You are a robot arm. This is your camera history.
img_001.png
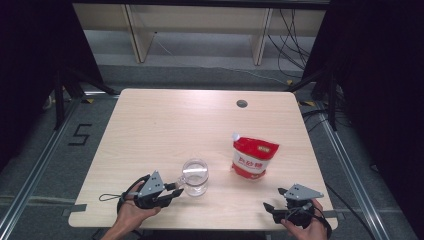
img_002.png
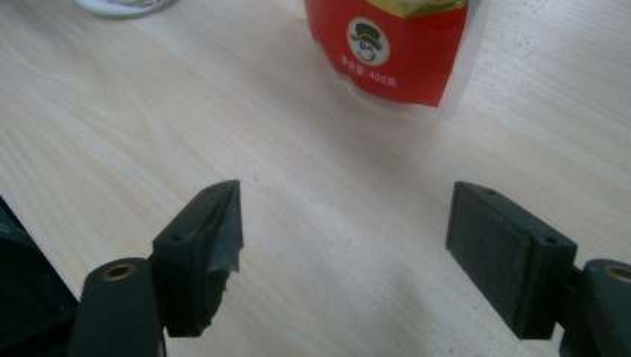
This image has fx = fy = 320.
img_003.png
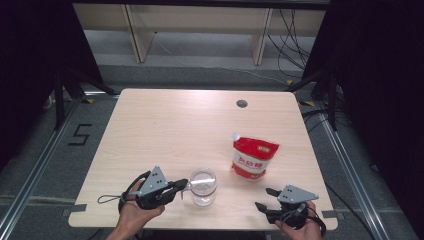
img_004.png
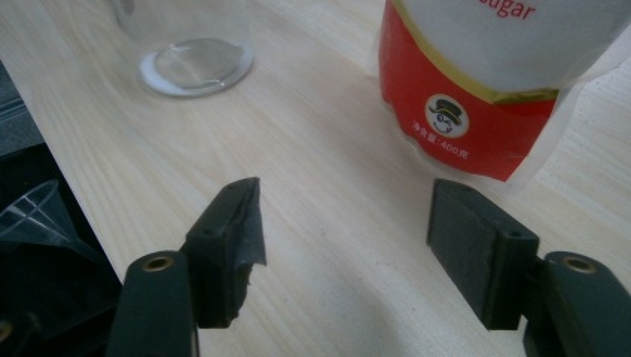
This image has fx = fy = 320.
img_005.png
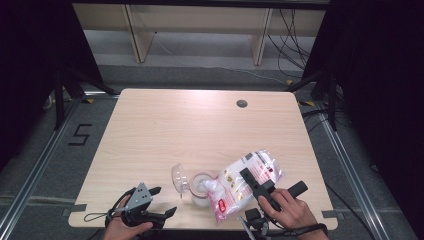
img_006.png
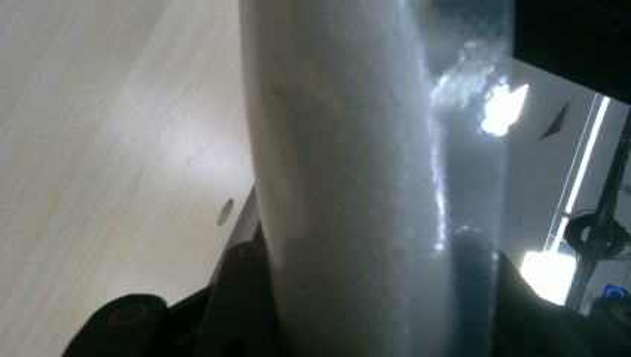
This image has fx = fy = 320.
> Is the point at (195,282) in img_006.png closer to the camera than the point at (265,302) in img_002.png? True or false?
false
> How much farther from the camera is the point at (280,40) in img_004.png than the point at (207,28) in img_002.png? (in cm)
4.2 cm
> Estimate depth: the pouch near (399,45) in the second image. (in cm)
roughly 13.3 cm
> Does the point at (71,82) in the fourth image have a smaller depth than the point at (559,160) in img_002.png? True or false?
false
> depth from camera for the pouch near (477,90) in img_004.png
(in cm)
roughly 12.9 cm
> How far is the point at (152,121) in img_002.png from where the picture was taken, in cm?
roughly 17.2 cm
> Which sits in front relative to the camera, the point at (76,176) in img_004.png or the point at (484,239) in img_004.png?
the point at (484,239) in img_004.png
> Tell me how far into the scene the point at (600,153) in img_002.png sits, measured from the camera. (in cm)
roughly 15.8 cm
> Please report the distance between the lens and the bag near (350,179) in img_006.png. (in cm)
roughly 5.8 cm
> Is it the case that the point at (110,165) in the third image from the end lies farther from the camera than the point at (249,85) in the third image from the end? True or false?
false
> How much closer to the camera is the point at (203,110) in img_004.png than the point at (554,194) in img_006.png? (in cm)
212.8 cm
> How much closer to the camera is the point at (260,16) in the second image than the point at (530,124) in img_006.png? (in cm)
220.5 cm
